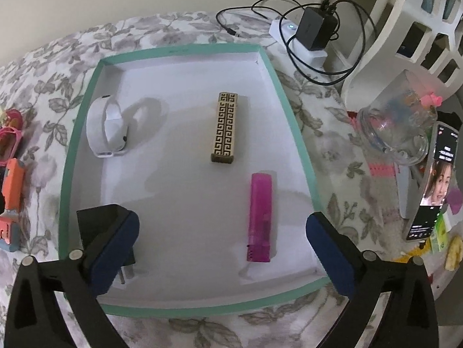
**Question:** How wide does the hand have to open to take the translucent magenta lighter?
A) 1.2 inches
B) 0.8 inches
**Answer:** B)

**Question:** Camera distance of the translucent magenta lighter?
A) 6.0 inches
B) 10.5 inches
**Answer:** A)

